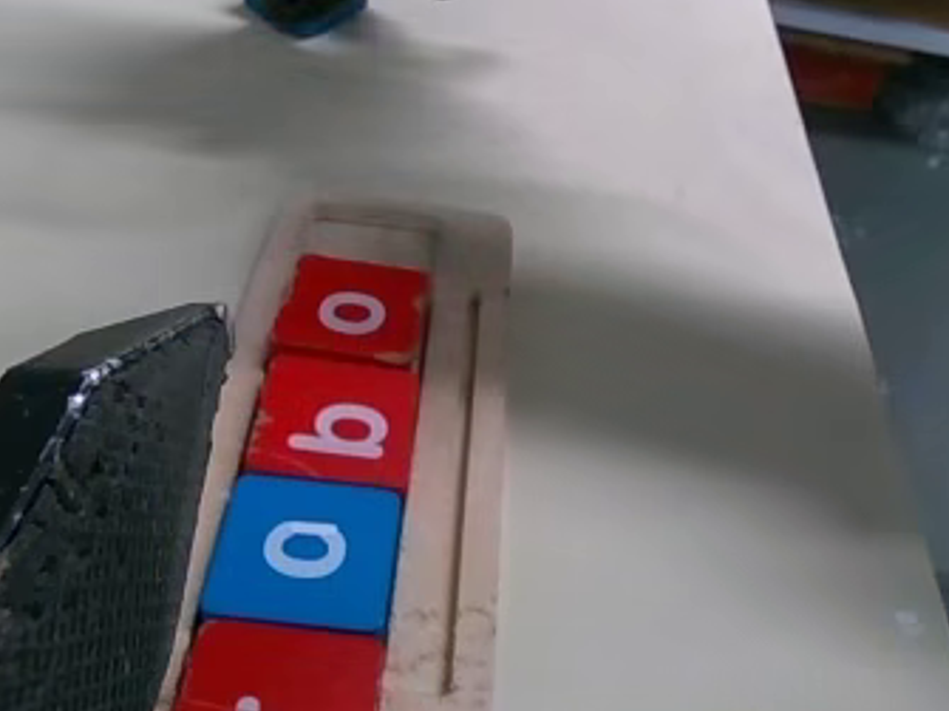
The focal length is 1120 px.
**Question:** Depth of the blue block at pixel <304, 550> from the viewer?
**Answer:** Roughly 20.7cm.

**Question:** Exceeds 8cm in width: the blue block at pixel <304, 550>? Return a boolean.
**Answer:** False

